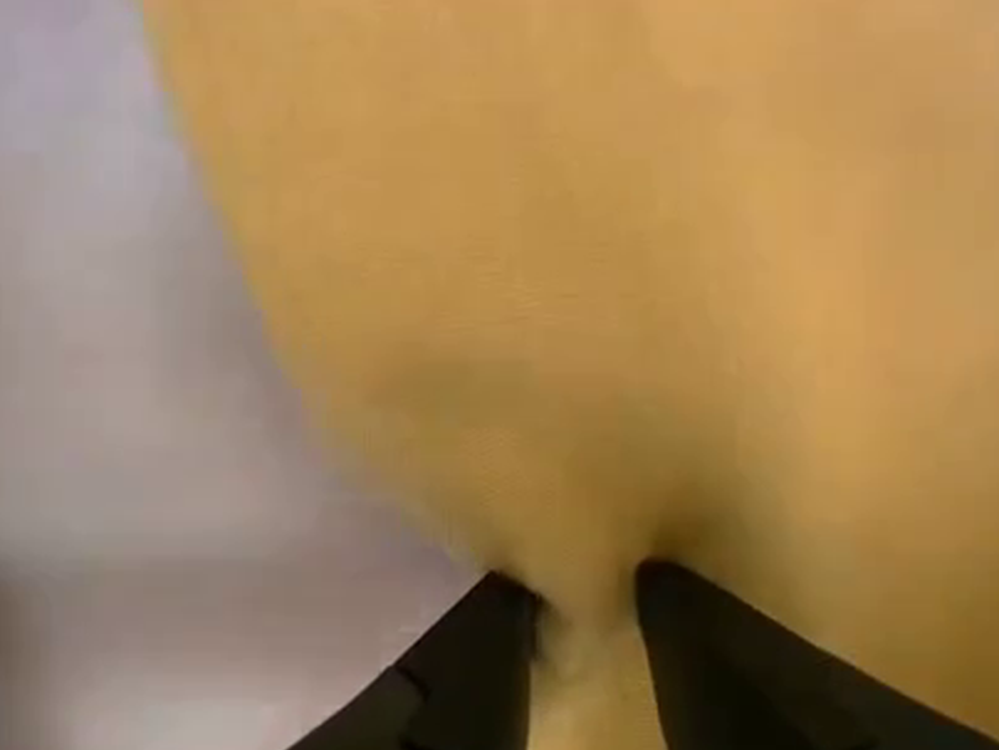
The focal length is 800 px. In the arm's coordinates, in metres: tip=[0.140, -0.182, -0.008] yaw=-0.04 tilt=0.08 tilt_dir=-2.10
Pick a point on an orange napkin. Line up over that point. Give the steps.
Orange napkin: pixel (748, 288)
Going straight down, the gripper lands at: (580, 586)
Gap right in the picture: about 0.018 m
Gap up in the picture: about 0.041 m
Picture right, in the arm's axes = (cos(yaw), sin(yaw)) = (cos(-0.04), sin(-0.04)) = (0.999, -0.040)
Picture up, in the arm's axes = (-sin(yaw), cos(yaw)) = (0.040, 0.999)
Move = gap right * picture right + gap up * picture up = 0.018 * (0.999, -0.040) + 0.041 * (0.040, 0.999) = (0.020, 0.040) m
Goal = tip + move = (0.140, -0.182) + (0.020, 0.040) = (0.160, -0.142) m
Length of the move = sqrt(0.020^2 + 0.040^2) = 0.045 m
Lined up to begin with (within 0.02 m)? 0.045 >= 0.02, so no
